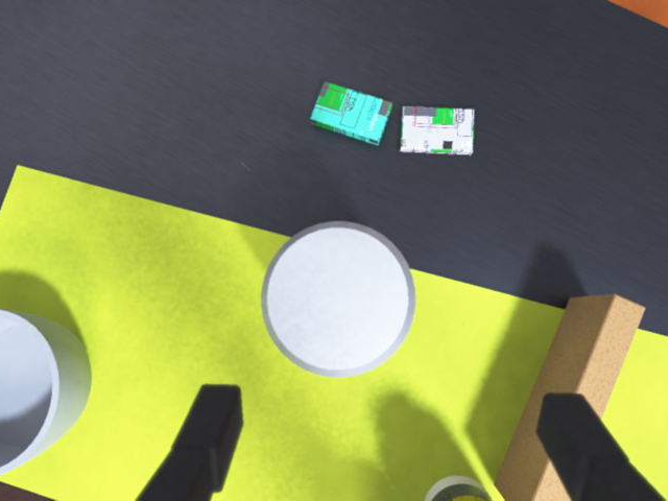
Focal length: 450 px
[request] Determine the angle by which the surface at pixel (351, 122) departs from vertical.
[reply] 90 deg
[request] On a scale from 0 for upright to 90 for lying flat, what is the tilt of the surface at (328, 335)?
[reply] 90 deg
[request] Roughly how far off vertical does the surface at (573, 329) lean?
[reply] 0 deg
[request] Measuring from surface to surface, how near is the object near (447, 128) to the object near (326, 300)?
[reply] 3.2 inches
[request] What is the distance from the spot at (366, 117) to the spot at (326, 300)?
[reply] 6.6 inches
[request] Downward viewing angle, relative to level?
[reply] 81 deg
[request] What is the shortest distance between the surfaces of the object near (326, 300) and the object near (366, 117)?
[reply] 3.2 inches
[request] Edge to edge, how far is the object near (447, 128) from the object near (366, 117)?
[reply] 0.3 inches
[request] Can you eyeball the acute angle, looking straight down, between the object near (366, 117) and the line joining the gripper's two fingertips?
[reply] 19 deg
